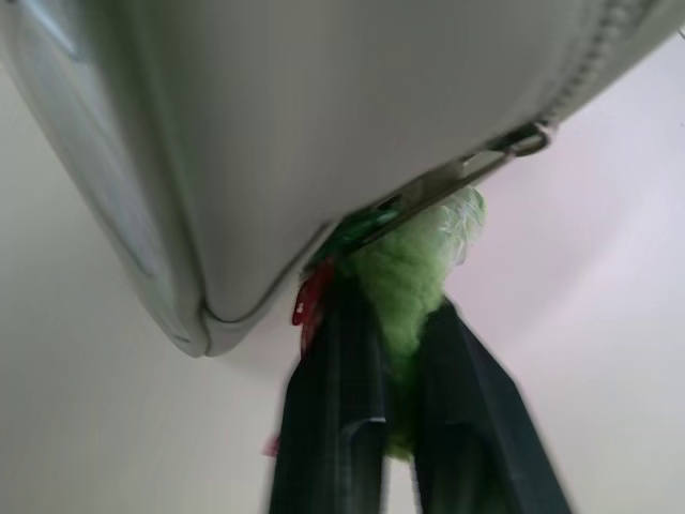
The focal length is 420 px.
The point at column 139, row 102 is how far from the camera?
72 millimeters
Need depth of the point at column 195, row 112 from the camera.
74 millimeters
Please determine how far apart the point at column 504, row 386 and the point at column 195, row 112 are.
68 millimeters
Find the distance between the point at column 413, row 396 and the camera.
67 millimeters
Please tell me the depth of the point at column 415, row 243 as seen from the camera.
76 millimeters
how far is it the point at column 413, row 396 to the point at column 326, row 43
62 millimeters
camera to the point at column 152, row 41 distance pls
64 millimeters
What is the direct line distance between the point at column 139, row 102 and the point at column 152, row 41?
12 millimeters
